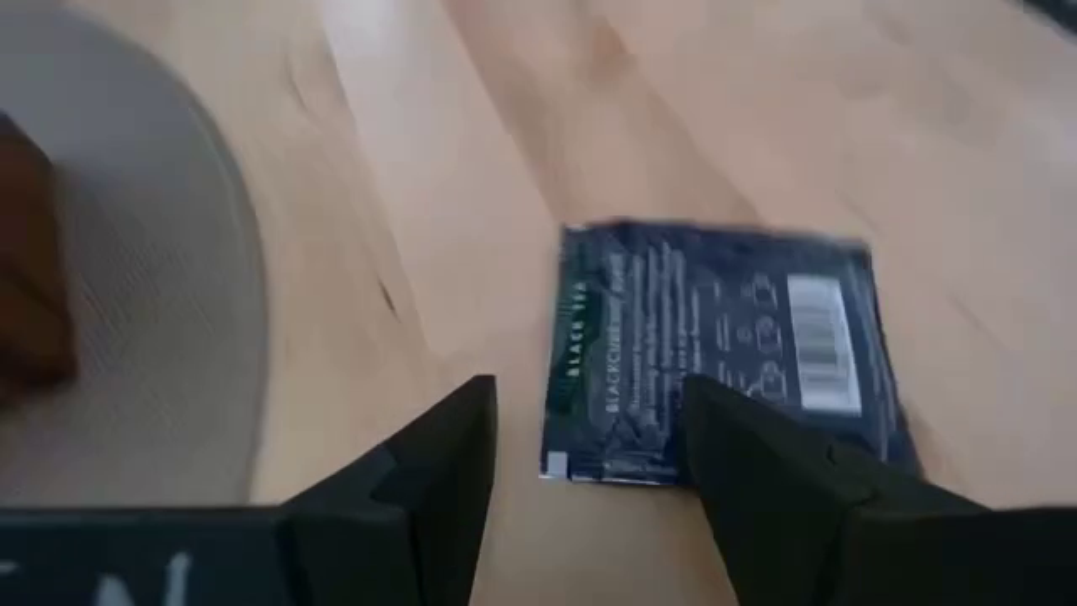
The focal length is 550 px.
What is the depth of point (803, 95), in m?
0.171
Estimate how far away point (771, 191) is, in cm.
14.9
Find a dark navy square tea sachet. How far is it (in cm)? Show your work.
Pixel: (734, 305)
Opposite edges: (554, 350), (887, 362)
Size in the image = √((887 - 554)² + (362 - 350)²) = 333 px
True size ≈ 7.2 cm
Depth = focal length · true size / size in the image = 550 · 7.2 / 333 = 11.9 cm
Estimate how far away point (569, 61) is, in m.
0.178
